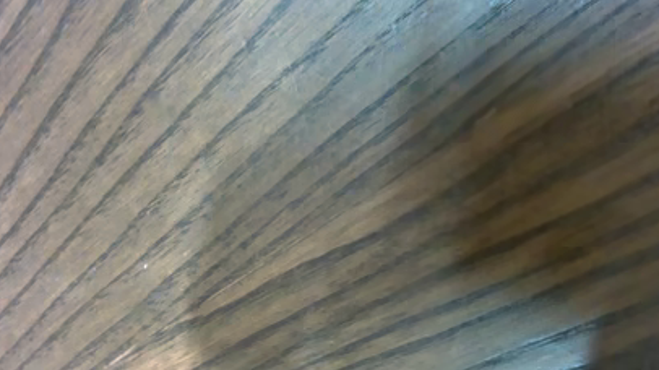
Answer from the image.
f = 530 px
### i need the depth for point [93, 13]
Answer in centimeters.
about 12 centimeters

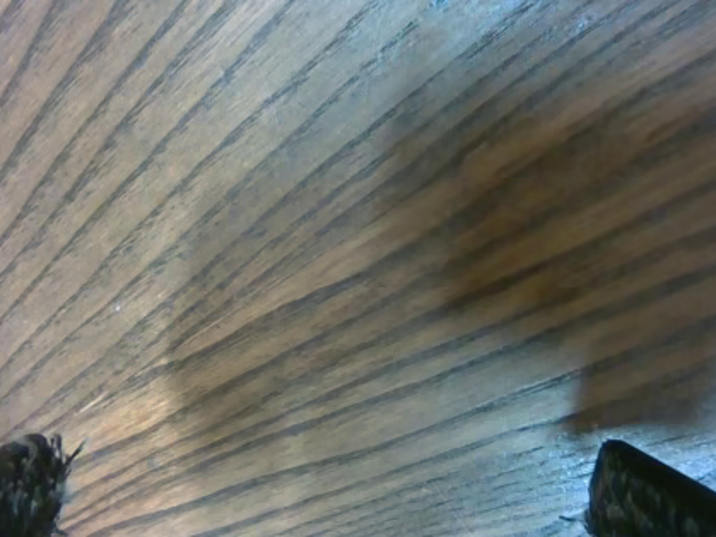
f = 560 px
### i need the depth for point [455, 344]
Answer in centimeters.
about 11 centimeters

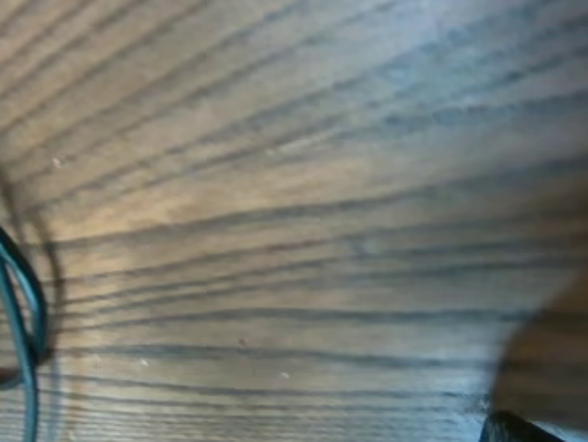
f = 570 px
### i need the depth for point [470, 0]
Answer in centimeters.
about 9 centimeters

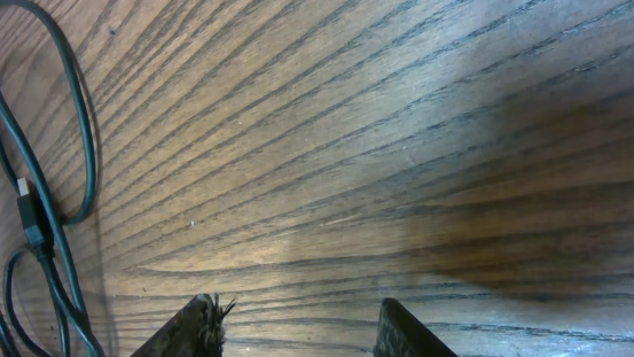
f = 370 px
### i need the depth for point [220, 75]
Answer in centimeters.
about 13 centimeters

